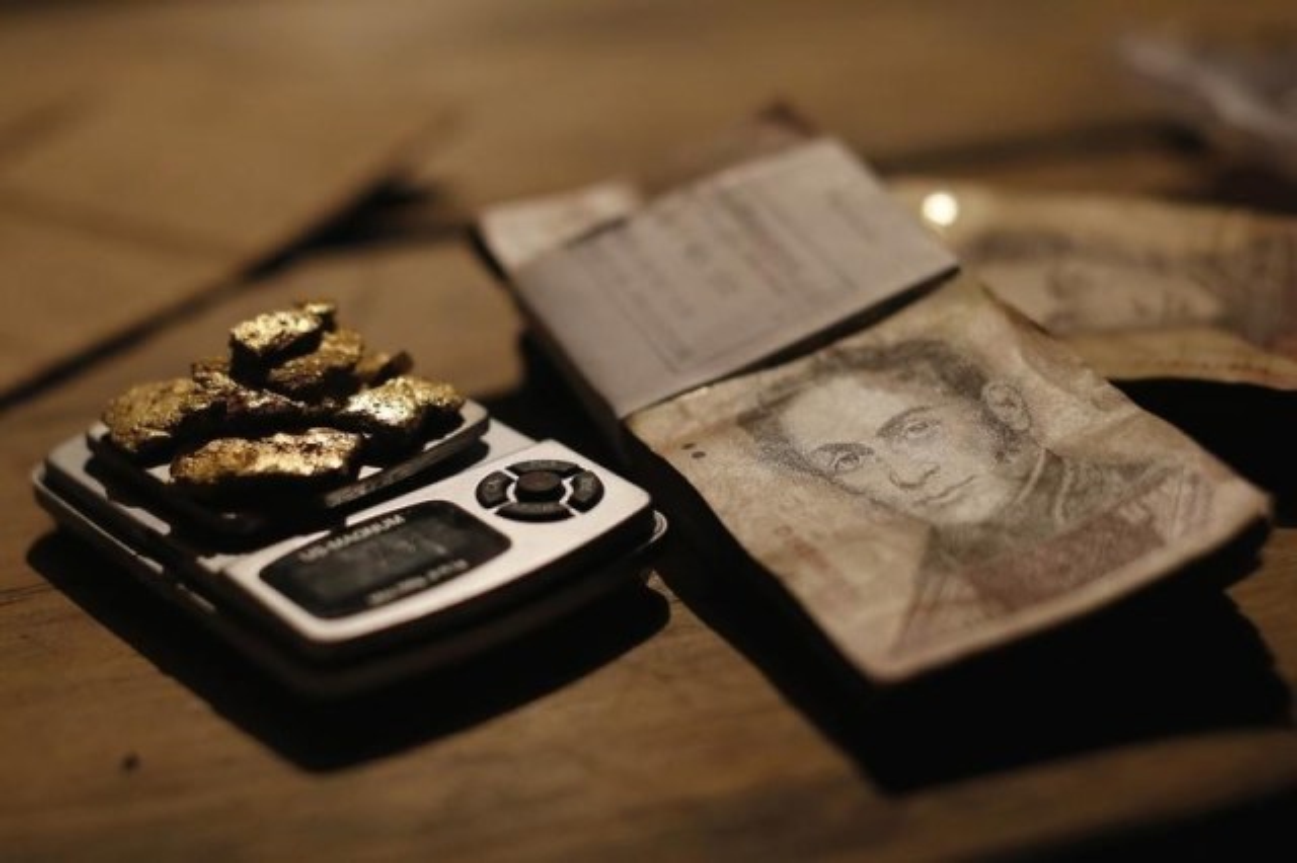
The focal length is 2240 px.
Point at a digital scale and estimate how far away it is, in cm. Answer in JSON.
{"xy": [373, 554], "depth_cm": 33.6}
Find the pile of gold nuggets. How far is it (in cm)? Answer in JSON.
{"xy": [282, 410], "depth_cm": 35.7}
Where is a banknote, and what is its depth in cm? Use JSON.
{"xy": [949, 483], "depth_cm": 34.7}
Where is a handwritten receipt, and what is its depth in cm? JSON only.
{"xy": [728, 272], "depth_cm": 40.4}
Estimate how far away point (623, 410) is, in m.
0.38
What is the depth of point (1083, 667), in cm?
32.8
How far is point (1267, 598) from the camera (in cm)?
34.5
